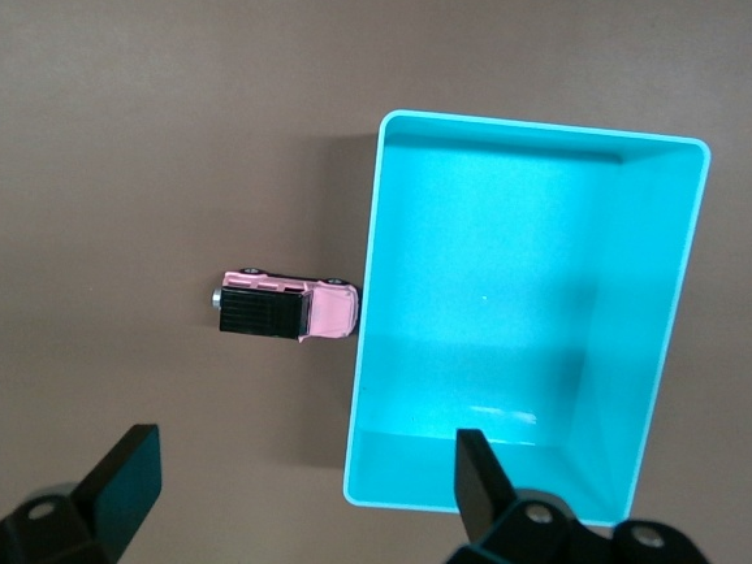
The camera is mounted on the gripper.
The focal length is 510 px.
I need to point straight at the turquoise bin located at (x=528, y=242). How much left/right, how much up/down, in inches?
right 7.4, up 1.3
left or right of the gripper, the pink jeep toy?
left
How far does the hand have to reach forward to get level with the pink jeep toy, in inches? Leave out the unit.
11.4
